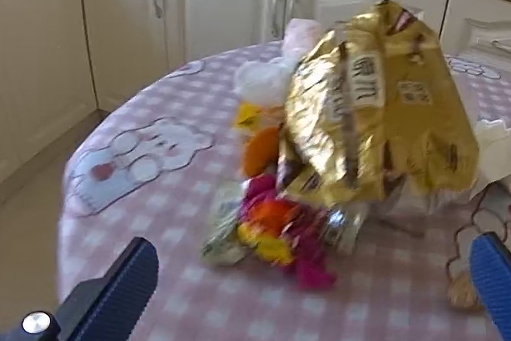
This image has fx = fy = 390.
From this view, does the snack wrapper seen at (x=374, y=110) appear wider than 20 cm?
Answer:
no
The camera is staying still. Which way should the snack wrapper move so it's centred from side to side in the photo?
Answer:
left
